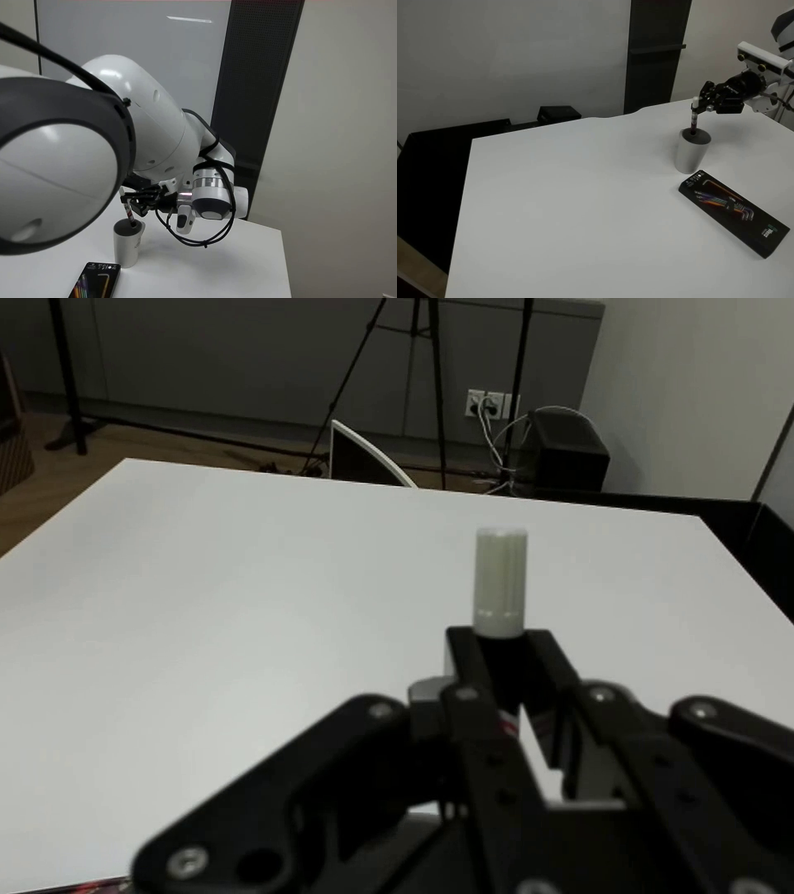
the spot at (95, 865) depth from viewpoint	33.9 centimeters
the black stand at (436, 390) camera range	269.5 centimeters
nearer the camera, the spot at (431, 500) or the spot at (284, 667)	The spot at (284, 667)
